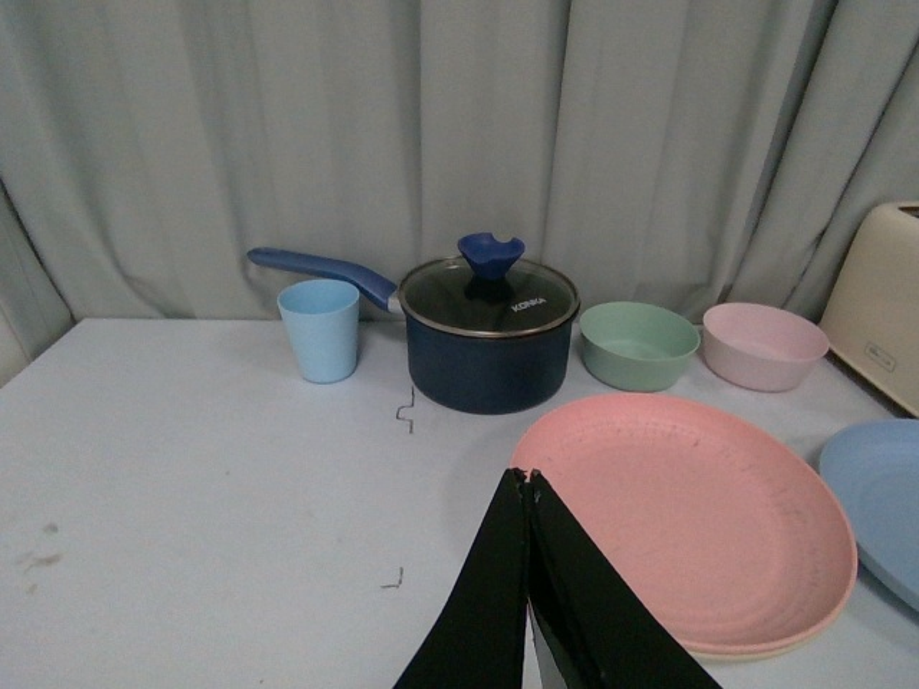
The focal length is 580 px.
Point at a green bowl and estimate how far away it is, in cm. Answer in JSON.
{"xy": [639, 345], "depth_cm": 62.6}
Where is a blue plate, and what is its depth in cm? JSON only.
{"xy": [869, 462], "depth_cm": 46.8}
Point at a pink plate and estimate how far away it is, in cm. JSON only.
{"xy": [728, 537], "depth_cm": 39.6}
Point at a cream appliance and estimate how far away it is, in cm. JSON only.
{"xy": [869, 323], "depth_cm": 56.6}
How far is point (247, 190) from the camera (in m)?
0.565
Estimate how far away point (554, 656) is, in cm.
7.5
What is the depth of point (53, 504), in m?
0.429
